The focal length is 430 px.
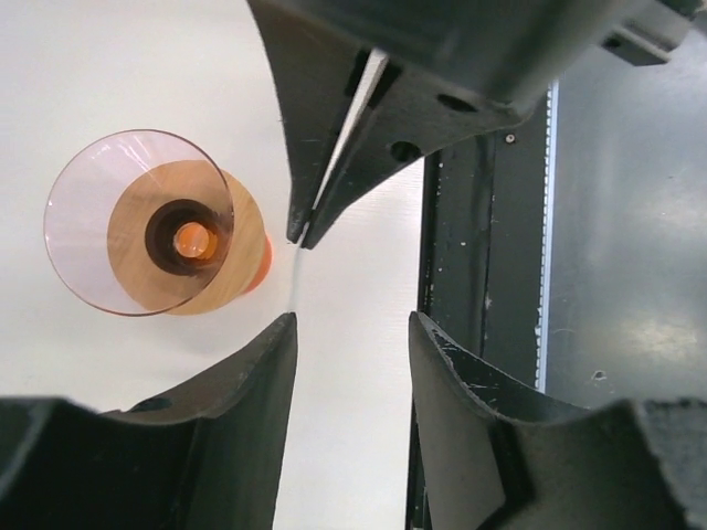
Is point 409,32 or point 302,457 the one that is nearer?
point 409,32

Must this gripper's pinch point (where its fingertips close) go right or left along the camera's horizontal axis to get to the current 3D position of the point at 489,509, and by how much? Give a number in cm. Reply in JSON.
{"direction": "right", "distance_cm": 2.3}

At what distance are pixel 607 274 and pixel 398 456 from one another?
0.301 metres

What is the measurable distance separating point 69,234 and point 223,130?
0.246 meters

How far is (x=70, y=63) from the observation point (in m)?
0.482

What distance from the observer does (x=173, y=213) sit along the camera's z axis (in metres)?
0.336

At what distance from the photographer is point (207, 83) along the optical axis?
0.482 meters

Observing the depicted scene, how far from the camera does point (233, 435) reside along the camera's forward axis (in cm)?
7.4

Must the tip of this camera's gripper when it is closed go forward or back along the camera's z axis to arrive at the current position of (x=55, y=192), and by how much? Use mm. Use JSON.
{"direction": "forward", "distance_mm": 110}

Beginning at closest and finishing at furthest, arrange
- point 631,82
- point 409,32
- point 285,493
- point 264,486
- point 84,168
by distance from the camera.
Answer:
point 409,32, point 264,486, point 84,168, point 285,493, point 631,82

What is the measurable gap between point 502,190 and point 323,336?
253 millimetres

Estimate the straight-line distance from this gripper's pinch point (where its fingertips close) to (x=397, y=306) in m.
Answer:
0.323

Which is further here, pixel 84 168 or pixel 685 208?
pixel 685 208

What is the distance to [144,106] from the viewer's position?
0.479 metres

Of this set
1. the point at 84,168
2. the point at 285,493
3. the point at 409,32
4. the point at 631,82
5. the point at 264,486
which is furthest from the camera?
the point at 631,82

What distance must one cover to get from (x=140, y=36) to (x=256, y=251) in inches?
13.35

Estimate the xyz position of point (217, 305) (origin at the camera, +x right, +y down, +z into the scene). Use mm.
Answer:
(-107, 28, 328)

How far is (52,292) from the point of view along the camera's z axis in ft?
1.524

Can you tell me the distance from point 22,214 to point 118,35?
0.746ft

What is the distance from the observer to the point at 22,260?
1.530 ft

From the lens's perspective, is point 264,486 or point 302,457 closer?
point 264,486

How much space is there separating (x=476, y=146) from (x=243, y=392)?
0.455 metres

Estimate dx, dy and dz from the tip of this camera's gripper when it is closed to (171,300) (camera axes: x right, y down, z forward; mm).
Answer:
(-139, 7, 176)

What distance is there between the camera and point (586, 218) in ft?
1.556

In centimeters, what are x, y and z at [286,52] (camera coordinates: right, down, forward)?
(-1.5, -4.5, 9.0)

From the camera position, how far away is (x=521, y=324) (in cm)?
46.5

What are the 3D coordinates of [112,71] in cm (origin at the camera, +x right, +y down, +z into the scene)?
(-27.7, -22.3, 48.2)
